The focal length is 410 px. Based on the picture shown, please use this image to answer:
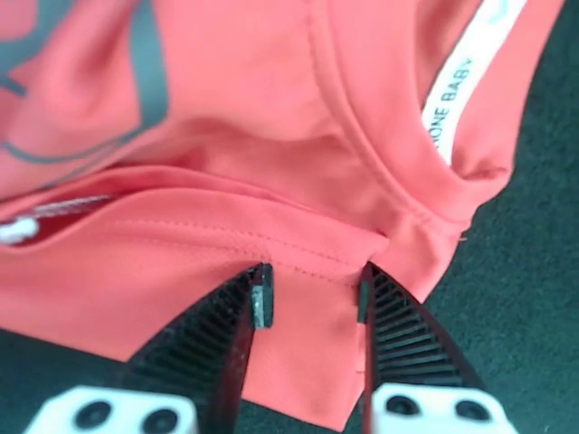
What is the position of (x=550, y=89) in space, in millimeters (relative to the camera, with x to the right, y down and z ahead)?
(75, -34, 116)

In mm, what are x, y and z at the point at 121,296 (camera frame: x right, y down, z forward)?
(-53, 28, 134)

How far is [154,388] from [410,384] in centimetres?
5.0

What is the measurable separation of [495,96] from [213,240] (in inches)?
3.67

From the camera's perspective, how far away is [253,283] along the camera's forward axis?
4.72 inches

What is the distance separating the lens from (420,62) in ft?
0.38

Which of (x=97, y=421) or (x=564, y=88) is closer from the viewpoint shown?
(x=97, y=421)

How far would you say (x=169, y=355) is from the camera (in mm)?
90

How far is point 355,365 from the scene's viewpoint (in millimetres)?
139

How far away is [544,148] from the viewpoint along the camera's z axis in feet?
0.40

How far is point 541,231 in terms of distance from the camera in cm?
13.0

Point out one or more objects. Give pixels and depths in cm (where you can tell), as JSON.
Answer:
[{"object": "collar label", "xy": [457, 86], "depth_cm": 11.6}, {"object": "red shirt", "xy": [227, 90]}]

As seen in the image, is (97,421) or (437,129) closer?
(97,421)

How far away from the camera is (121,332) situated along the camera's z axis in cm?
13.6

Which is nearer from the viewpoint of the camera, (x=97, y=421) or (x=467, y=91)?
(x=97, y=421)

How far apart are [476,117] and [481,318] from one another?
0.225 ft

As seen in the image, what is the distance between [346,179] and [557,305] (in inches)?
3.36

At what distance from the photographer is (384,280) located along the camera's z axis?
0.12m
